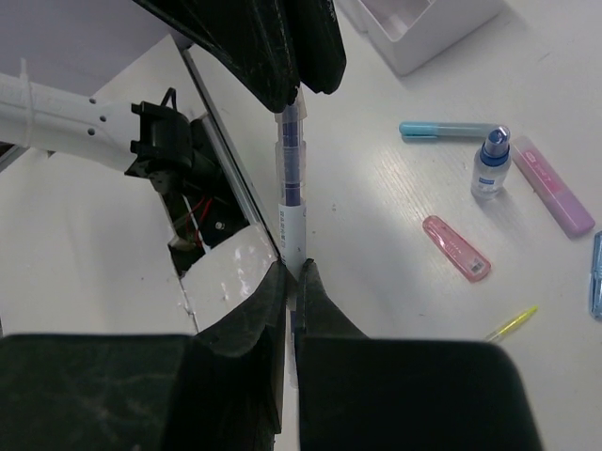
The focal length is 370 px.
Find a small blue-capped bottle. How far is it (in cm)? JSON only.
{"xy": [492, 159], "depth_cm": 31.7}
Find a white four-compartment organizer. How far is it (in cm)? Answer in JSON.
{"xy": [408, 30], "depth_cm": 39.9}
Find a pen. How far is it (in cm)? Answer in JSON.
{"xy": [513, 324], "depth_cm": 36.7}
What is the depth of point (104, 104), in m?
0.379
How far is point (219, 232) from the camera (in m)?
0.510
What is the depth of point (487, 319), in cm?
37.9
